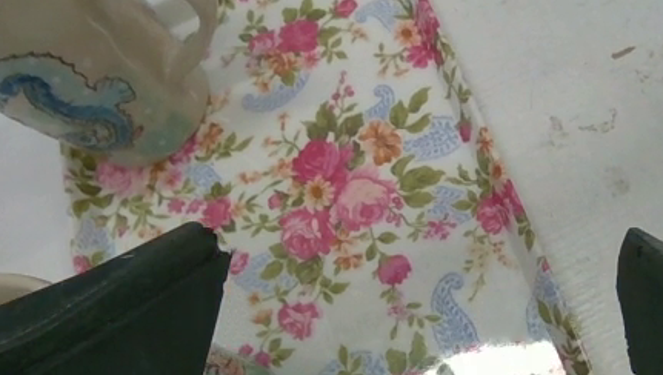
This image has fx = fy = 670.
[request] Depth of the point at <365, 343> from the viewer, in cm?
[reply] 30.2
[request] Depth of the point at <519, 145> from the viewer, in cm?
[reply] 31.3
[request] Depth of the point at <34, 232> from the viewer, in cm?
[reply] 39.2
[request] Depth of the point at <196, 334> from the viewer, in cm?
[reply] 14.0
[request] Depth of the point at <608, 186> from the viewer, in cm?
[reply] 29.1
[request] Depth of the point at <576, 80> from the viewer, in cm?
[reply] 31.4
